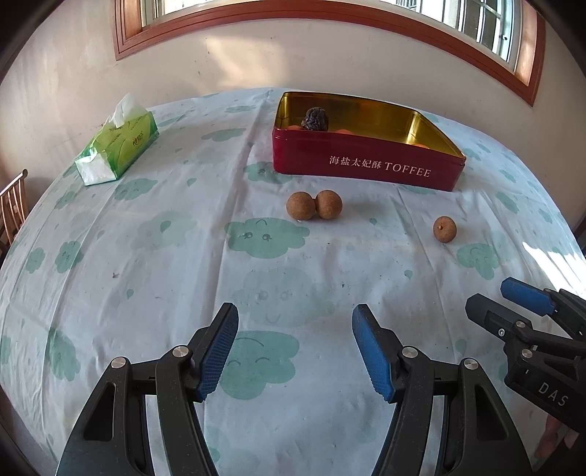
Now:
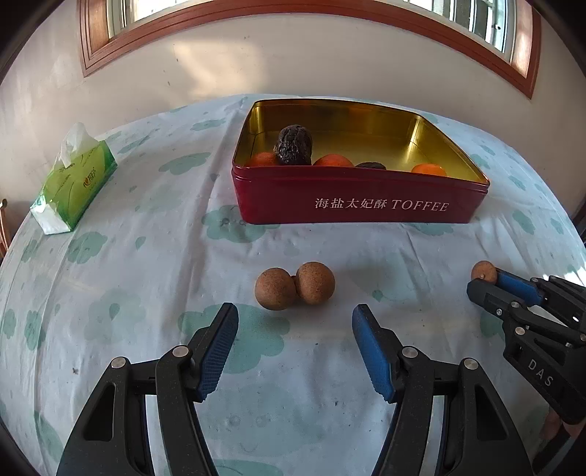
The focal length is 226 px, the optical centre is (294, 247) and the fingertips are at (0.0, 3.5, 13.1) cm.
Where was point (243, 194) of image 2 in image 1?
[279, 149]
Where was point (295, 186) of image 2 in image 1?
[316, 145]
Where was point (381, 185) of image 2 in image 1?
[377, 150]
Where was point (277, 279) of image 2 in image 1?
[303, 195]
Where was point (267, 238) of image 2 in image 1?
[294, 182]
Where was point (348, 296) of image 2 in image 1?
[351, 218]
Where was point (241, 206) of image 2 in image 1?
[275, 159]
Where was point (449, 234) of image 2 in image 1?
[432, 195]
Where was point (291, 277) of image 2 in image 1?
[312, 199]
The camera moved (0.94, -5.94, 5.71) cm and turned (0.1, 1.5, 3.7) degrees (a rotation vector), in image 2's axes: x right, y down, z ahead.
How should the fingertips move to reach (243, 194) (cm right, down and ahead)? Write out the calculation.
Match in image 1: (279, 149)
Lens distortion: too large to triangulate
Depth ≈ 15.4 cm
Right of the camera ≈ -3.6 cm
Down from the camera ≈ -3.8 cm
From the fingertips = (right, down, depth) − fingertips = (-3.6, -3.8, 15.4) − (0.0, 3.5, 13.1) = (-3.6, -7.3, 2.3) cm
Between the fingers? no
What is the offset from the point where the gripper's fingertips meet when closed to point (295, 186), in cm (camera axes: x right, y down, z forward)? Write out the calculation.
Match in image 1: (316, 145)
Lens distortion: too large to triangulate
Depth ≈ 14.9 cm
Right of the camera ≈ 0.0 cm
Down from the camera ≈ -4.2 cm
From the fingertips = (right, down, depth) − fingertips = (0.0, -4.2, 14.9) − (0.0, 3.5, 13.1) = (0.0, -7.7, 1.8) cm
Between the fingers? no
